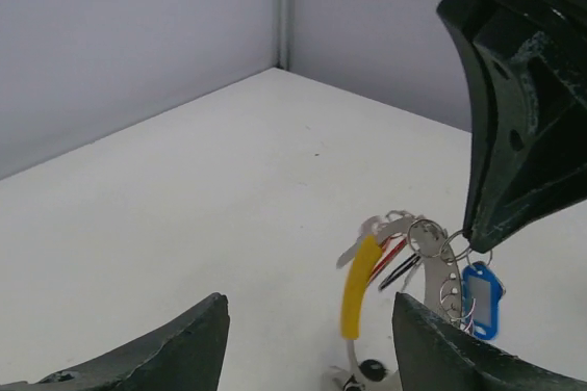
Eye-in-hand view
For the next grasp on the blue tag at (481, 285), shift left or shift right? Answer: Right.
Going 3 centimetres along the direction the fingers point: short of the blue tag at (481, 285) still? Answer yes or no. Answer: Yes.
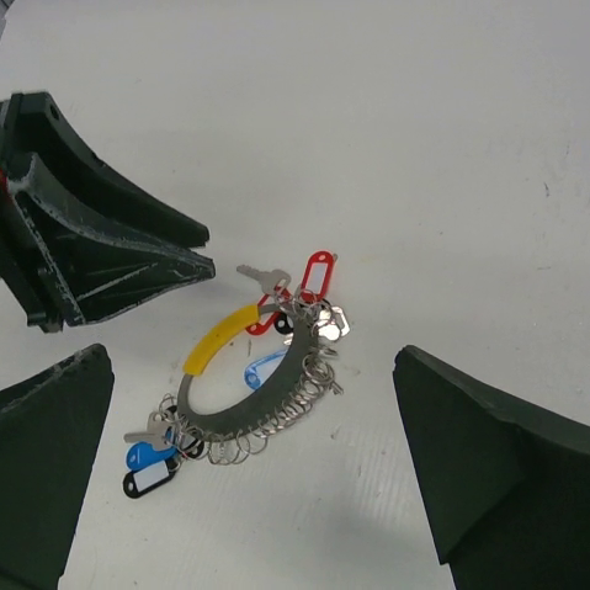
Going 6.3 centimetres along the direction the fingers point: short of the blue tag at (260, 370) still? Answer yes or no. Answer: Yes.
